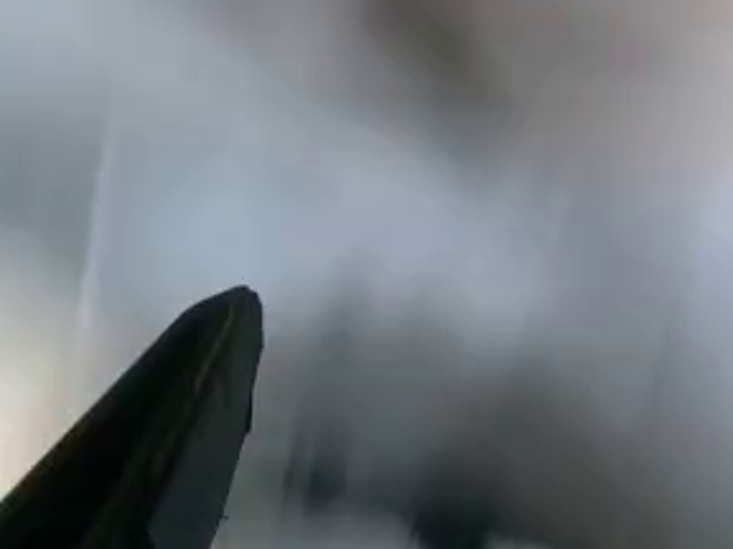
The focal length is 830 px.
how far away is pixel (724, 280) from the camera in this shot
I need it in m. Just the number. 0.624
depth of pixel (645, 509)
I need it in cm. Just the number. 64.7
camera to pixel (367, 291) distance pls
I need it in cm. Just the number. 74.9
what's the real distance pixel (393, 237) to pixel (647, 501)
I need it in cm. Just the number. 31.2
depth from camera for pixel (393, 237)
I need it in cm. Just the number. 73.8
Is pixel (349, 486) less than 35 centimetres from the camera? nope
